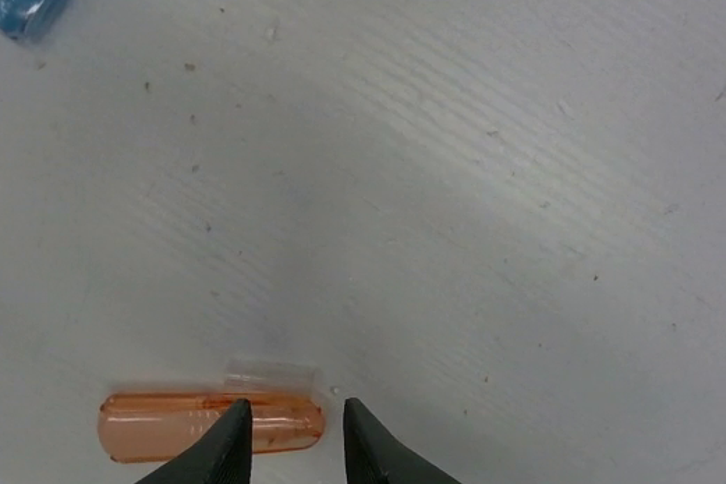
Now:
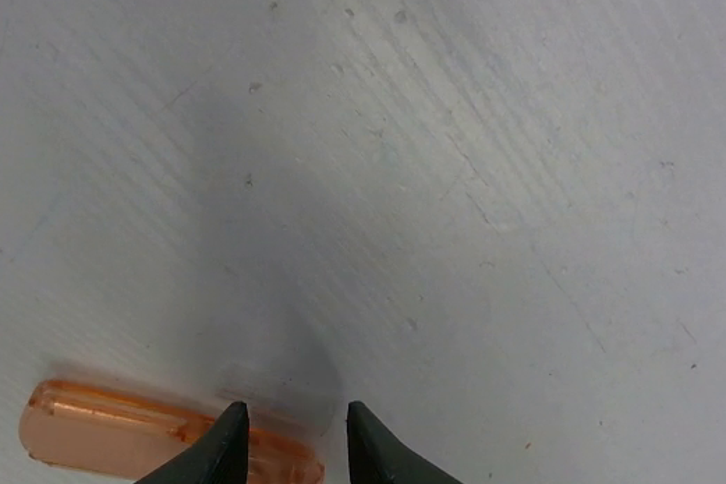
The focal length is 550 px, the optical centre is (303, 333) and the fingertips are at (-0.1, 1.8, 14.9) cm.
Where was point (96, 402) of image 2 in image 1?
[145, 403]
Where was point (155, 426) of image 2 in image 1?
[188, 410]
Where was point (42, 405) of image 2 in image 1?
[110, 412]
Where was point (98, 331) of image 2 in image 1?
[138, 352]
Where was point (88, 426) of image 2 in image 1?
[143, 422]
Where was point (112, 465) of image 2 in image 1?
[164, 453]
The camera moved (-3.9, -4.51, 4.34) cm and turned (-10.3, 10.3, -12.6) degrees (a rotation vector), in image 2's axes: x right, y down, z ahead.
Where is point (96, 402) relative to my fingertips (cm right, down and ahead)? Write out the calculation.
Same point in image 1: (145, 403)
Lens distortion: small
With the camera's turn undone = (145, 403) rotated by (10.3, -10.3, 12.6) degrees = (30, 256)
Disparity in y = 256 - 402 = -146 px
Pixels from centre = 256 - 333 = -77 px
Depth = (focal length * move down - pixels from centre * move ahead) / disparity = (550 * (-4.51) - (-77) * 4.34) / (-146) = (-2480.5 - (-334.18)) / (-146) = -2146.32 / (-146) = 14.7 cm
Right of the camera = (x - centre x) * depth / focal length = (96 - 303) * 14.7 / 550 = -5.5 cm
Down from the camera = (y - centre y) * depth / focal length = (402 - 333) * 14.7 / 550 = 1.8 cm
From the fingertips = (right, down, depth) - fingertips = (-5.5, 1.8, 14.7) - (-0.1, 1.8, 14.9) = (-5.4, 0.0, -0.2) cm
Would closing now pinch that exact spot? no
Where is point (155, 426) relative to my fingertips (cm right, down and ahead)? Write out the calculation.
Same point in image 1: (188, 410)
Lens distortion: small
With the camera's turn undone = (188, 410) rotated by (10.3, -10.3, 12.6) degrees = (77, 273)
Disparity in y = 273 - 426 = -153 px
Pixels from centre = 273 - 333 = -60 px
Depth = (focal length * move down - pixels from centre * move ahead) / disparity = (550 * (-4.51) - (-60) * 4.34) / (-153) = (-2480.5 - (-260.4)) / (-153) = -2220.1 / (-153) = 14.5 cm
Right of the camera = (x - centre x) * depth / focal length = (155 - 303) * 14.5 / 550 = -3.9 cm
Down from the camera = (y - centre y) * depth / focal length = (426 - 333) * 14.5 / 550 = 2.5 cm
From the fingertips = (right, down, depth) - fingertips = (-3.9, 2.5, 14.5) - (-0.1, 1.8, 14.9) = (-3.8, 0.7, -0.4) cm
Would closing now pinch that exact spot? maybe
